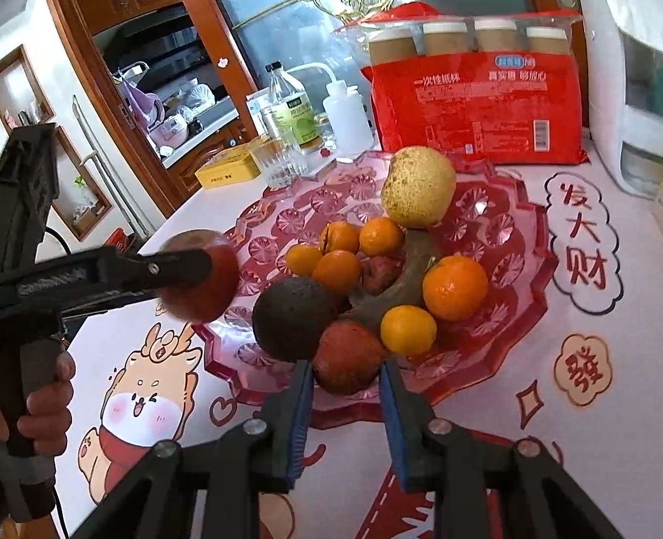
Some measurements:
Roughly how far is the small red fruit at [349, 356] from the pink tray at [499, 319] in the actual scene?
About 91 mm.
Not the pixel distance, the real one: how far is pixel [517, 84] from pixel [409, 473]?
It comes to 383 mm.
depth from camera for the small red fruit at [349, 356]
I'd estimate 116 mm.
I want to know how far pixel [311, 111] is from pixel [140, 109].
approx 1045 mm
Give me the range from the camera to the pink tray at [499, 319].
147 mm or so.
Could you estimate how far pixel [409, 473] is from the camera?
Roughly 59 mm.
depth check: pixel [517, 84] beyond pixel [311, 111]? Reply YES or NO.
NO
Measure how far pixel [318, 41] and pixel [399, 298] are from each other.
Looks like 552 mm.
